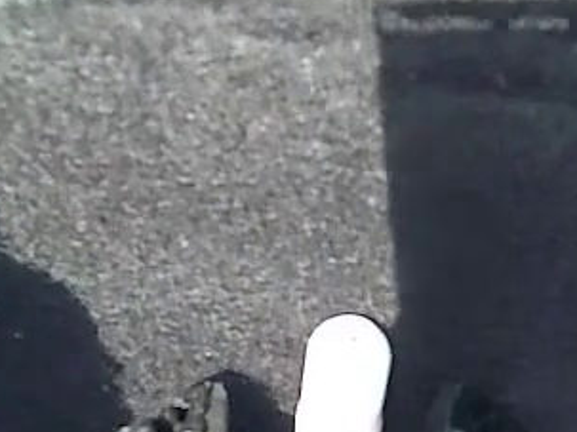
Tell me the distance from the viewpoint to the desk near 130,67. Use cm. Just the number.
10.5
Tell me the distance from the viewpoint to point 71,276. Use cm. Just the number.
12.2
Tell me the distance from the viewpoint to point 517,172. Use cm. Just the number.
10.9
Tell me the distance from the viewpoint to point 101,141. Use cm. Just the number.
11.0
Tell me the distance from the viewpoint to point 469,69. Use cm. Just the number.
10.3
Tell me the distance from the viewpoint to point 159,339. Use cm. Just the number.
12.6
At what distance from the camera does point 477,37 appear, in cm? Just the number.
10.1
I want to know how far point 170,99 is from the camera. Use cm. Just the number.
10.7
